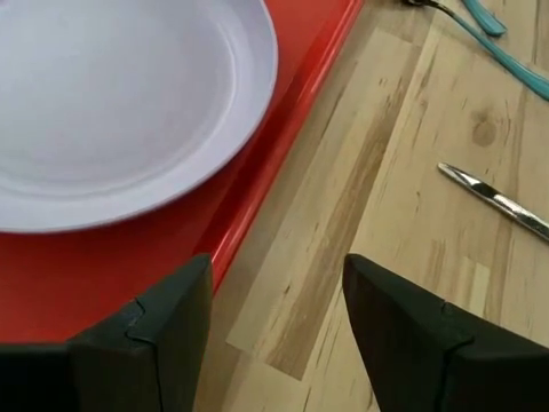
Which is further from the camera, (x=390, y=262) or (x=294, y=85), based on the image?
(x=294, y=85)

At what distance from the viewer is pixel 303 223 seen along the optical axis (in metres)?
0.228

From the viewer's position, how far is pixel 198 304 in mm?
85

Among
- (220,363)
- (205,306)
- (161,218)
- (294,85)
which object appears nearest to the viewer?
(205,306)

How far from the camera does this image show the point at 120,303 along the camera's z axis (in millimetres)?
185

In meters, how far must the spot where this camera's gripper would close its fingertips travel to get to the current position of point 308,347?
0.106

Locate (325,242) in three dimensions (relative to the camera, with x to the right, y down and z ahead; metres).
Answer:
(0.030, 0.022, 0.226)

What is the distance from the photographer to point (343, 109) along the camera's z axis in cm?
27.3

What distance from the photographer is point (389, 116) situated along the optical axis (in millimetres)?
279

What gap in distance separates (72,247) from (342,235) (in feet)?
0.509

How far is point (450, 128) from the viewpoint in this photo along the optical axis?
286 millimetres

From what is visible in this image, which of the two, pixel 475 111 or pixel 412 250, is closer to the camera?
pixel 412 250

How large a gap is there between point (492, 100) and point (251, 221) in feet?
0.766

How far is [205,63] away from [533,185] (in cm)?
25.0

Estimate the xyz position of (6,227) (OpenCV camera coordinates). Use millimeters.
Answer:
(-117, 9, 152)

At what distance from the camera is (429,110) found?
290mm

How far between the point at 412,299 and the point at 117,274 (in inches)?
6.31

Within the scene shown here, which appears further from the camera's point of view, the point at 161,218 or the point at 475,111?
the point at 475,111

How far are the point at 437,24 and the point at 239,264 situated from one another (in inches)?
11.08

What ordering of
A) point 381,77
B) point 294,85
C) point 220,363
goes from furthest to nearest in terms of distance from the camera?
point 381,77
point 294,85
point 220,363

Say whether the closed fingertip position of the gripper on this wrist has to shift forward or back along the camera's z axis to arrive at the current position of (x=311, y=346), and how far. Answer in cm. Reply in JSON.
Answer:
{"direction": "forward", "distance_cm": 8.9}

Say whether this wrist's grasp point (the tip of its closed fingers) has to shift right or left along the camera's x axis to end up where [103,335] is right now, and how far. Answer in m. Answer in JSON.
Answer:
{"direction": "left", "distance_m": 0.031}

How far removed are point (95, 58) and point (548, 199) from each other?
33.1cm

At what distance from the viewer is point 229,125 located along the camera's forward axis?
0.227 meters

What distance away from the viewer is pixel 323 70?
0.862ft

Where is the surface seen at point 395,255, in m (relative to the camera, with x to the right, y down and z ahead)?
(0.073, 0.031, 0.232)

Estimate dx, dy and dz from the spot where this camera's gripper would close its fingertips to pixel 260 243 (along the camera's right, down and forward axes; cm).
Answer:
(-1.1, 0.2, 10.8)
